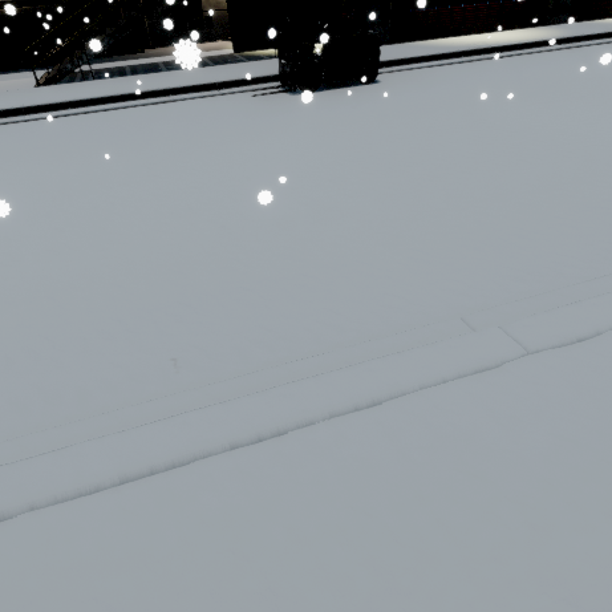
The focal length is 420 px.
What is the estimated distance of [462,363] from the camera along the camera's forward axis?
2.97 meters

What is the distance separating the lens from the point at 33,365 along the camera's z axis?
3480 millimetres

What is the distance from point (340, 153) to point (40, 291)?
17.1ft

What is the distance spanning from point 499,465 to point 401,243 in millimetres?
2979

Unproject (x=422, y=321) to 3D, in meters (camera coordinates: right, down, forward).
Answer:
(1.02, 0.14, 3.80)

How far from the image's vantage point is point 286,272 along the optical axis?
14.7 feet

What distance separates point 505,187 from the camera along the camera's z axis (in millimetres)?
6020

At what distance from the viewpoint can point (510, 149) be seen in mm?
7259

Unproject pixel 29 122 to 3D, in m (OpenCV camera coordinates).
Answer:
(-6.83, -4.52, 10.31)

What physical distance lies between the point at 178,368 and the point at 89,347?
922 mm

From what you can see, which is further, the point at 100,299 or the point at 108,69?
the point at 108,69

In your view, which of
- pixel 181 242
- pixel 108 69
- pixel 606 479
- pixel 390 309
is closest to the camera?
pixel 606 479

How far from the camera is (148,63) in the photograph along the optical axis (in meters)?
16.5

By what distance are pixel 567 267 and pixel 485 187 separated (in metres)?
2.05

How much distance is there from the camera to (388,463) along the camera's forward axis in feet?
7.87

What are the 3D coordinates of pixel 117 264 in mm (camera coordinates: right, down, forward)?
(-2143, -463, 4732)

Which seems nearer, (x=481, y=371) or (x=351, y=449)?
(x=351, y=449)

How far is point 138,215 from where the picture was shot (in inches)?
228

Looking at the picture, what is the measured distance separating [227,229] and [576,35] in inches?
634

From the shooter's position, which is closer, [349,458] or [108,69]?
[349,458]

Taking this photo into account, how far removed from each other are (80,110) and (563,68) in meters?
13.0

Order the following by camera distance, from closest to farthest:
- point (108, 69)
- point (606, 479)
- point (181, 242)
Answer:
point (606, 479), point (181, 242), point (108, 69)

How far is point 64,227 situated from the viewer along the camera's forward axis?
5.57m
